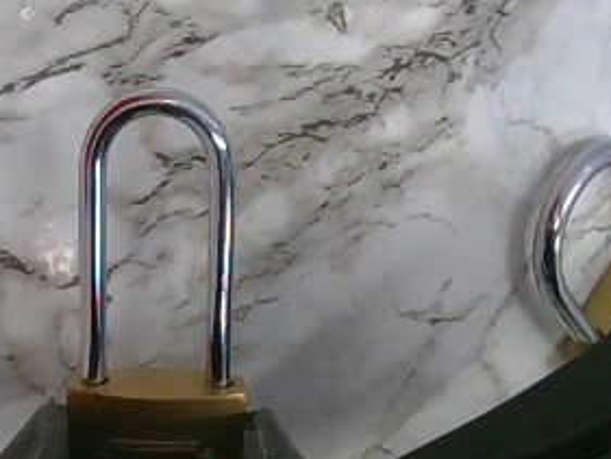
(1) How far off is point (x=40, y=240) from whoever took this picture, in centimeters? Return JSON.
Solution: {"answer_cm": 16.4}
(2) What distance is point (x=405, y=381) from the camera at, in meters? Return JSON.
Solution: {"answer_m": 0.236}
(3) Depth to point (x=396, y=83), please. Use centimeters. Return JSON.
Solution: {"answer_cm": 21.3}
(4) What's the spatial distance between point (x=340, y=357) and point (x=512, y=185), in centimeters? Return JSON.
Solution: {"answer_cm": 7.0}
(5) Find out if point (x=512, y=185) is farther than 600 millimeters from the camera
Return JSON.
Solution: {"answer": false}
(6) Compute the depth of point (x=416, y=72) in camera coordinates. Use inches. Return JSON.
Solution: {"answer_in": 8.5}
